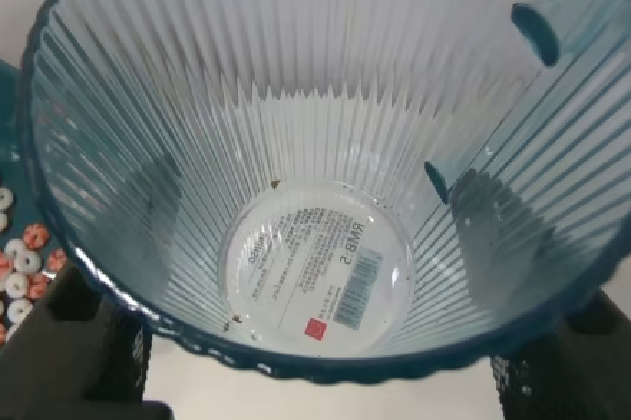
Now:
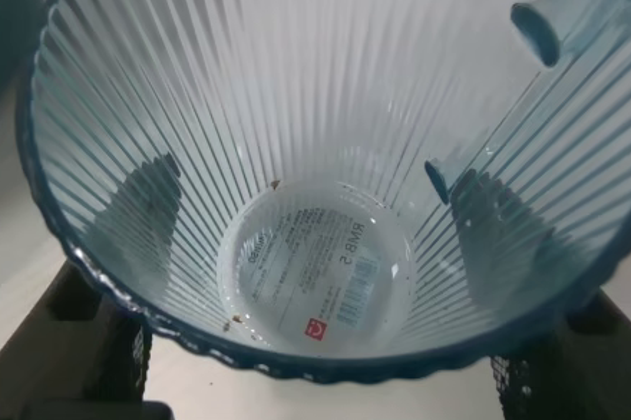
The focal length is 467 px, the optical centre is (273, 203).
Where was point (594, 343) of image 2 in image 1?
on the gripper
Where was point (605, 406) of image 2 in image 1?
on the gripper
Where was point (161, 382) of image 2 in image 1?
out of view
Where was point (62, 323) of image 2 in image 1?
on the gripper
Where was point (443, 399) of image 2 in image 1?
out of view
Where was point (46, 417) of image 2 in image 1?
on the gripper
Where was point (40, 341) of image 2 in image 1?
on the gripper
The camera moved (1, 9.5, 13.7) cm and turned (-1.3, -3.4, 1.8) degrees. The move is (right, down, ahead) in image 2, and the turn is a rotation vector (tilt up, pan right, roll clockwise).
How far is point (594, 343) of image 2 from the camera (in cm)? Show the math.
In image 1: it moves with the camera, so can't triangulate
Estimated depth ≈ 7.5 cm
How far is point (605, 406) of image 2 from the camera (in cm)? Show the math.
In image 1: it moves with the camera, so can't triangulate
Estimated depth ≈ 6.7 cm
